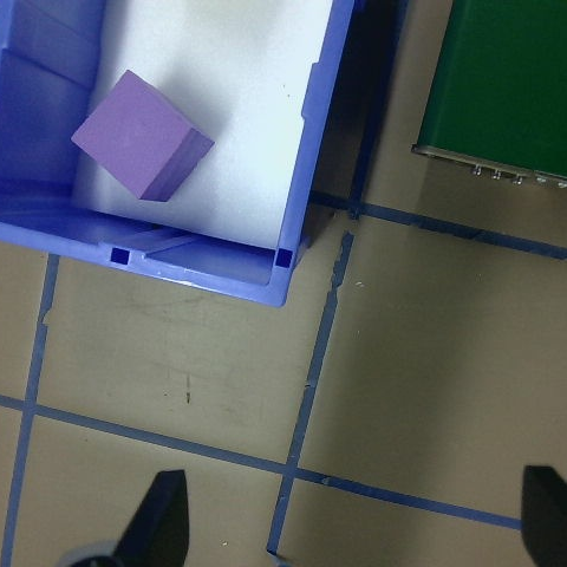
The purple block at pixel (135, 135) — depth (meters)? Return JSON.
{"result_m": 0.35}

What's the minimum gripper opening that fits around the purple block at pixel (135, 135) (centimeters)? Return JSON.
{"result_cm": 7}

